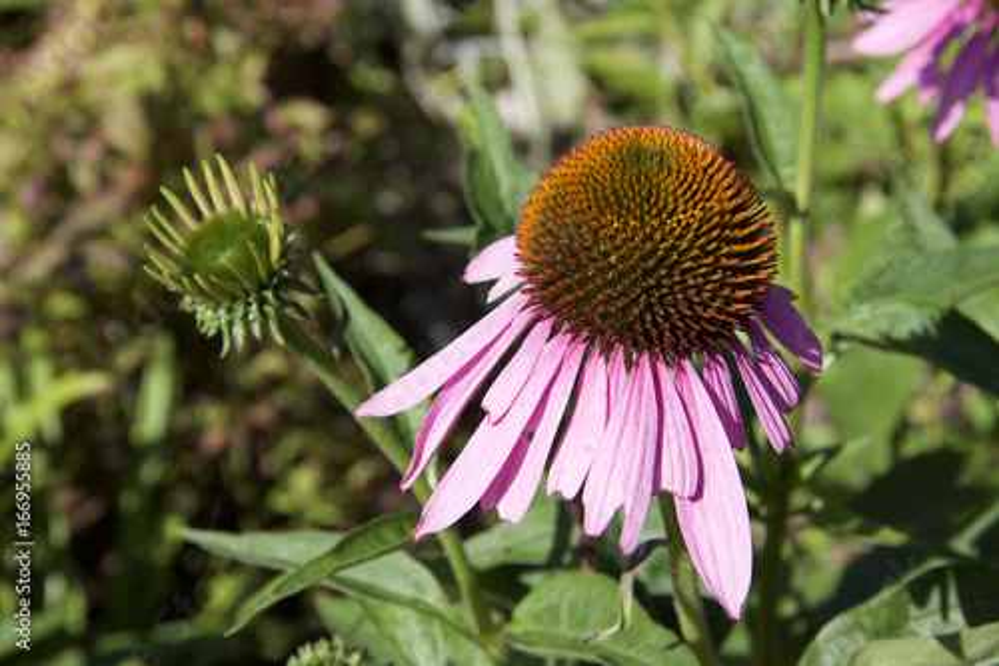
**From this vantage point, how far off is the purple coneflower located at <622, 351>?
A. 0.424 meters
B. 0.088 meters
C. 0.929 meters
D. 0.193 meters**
D

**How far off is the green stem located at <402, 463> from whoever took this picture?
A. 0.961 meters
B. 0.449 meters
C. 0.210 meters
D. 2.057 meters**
C

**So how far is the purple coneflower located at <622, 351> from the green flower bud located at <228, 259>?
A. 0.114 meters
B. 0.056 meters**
B

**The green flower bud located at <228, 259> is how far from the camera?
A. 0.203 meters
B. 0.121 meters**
A

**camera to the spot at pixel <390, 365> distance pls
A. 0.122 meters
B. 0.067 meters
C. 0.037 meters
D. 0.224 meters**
D

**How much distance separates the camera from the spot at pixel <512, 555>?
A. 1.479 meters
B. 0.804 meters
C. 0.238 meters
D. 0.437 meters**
C

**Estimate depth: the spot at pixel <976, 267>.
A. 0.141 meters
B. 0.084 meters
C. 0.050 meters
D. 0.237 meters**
D

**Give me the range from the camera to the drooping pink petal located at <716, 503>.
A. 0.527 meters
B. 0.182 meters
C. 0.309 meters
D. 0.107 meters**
B

